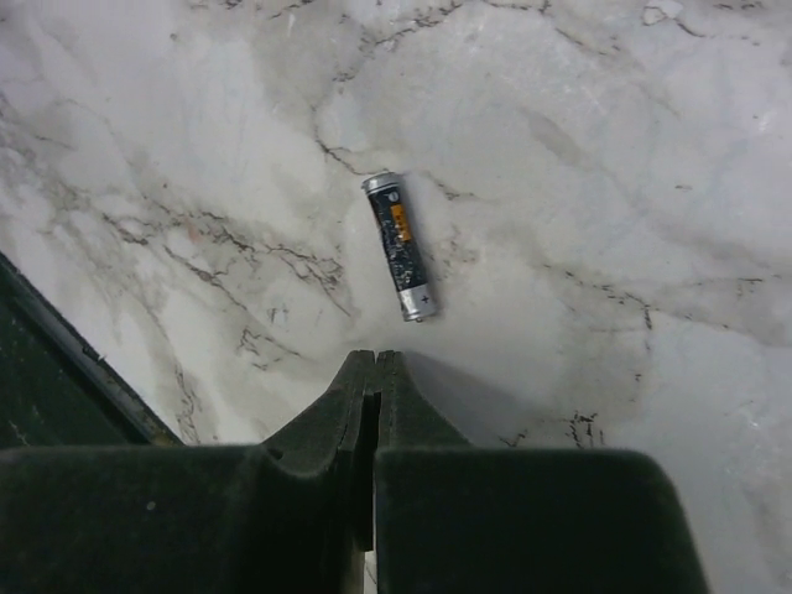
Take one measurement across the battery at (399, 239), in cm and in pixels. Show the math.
Physical span ≈ 4.3 cm
Edge pixels: (379, 174), (424, 317)
Apparent span = √((424 - 379)² + (317 - 174)²) = 150 px
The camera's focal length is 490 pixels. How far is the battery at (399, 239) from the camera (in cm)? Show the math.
Distance from the camera = focal length × physical span / apparent span = 490 × 4.3 / 150 = 14.0 cm
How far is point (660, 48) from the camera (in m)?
0.106
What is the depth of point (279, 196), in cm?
16.3
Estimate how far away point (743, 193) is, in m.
0.104
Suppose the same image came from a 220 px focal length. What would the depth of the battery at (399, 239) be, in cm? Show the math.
Distance from the camera = focal length × physical span / apparent span = 220 × 4.3 / 150 = 6.3 cm
